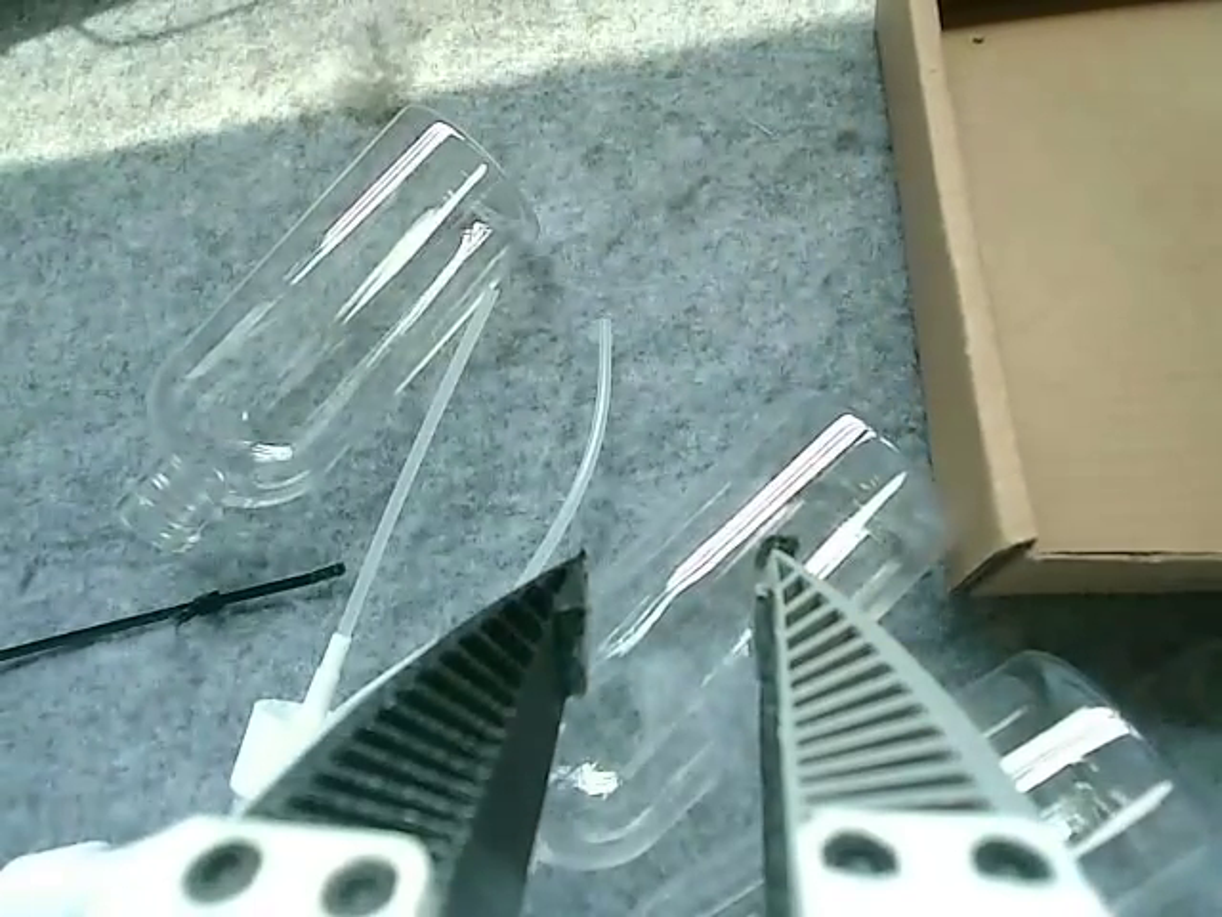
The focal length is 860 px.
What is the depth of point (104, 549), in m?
0.211
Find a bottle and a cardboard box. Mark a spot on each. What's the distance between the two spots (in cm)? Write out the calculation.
Bottle: at (302, 362), depth: about 21.8 cm
Cardboard box: at (1058, 125), depth: about 20.0 cm
Difference across the image: about 18.9 cm
Depth difference = 21.8 - 20.0 = 1.8 cm
Total distance = sqrt(difference across the image^2 + depth difference^2) = sqrt(18.9^2 + 1.8^2) = 19.0 cm
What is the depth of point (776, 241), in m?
0.207
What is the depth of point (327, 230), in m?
0.230
